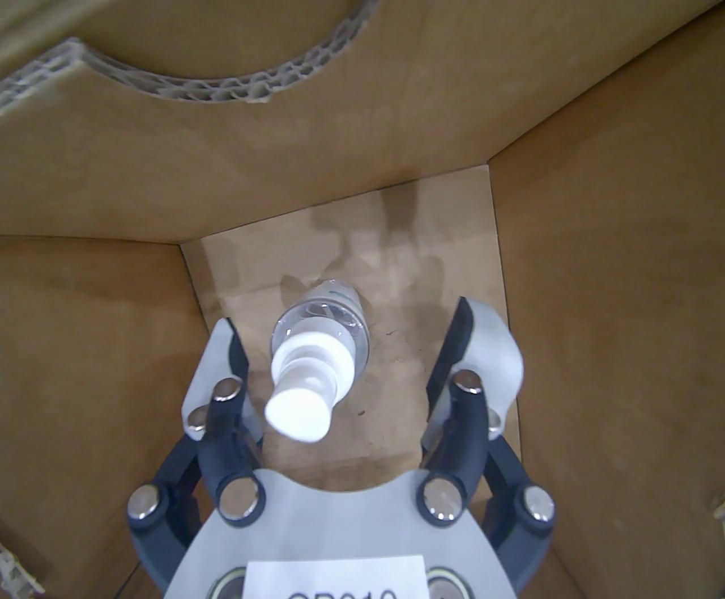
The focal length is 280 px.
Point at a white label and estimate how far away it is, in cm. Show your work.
Location: (336, 579)
Opposite edges: (245, 576), (426, 576)
Size in pixels = 426 − 245 = 181 px
Actual size ≈ 3.2 cm
Distance from the camera = focal length × actual size / size in pixels = 280 × 3.2 / 181 = 5.0 cm
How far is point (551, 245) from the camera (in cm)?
13.5
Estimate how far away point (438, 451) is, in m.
0.069
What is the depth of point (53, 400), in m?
0.098
